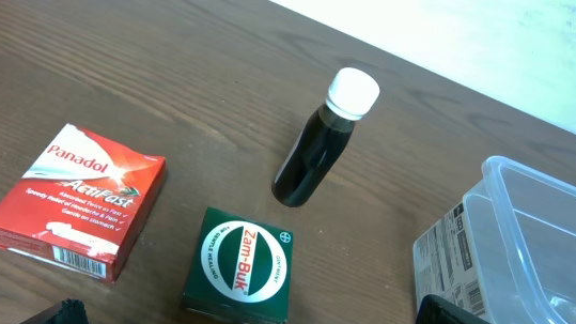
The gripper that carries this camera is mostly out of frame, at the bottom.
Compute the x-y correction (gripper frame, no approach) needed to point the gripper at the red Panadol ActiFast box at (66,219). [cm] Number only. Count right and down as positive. [-9.8, 2.7]
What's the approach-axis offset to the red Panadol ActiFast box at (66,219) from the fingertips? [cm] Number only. 9.6
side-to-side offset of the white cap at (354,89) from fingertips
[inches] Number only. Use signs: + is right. 2.8
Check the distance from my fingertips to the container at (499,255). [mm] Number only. 196
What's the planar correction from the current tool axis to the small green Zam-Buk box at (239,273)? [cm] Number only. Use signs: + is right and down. [-0.1, 6.4]
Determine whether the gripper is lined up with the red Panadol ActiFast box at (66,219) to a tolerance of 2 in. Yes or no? No.
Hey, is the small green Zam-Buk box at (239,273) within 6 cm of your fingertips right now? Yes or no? No.
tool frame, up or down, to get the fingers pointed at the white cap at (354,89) up
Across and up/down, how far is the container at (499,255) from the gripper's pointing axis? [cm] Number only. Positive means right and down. [15.8, 5.5]
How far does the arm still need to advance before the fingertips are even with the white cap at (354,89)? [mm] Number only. 154
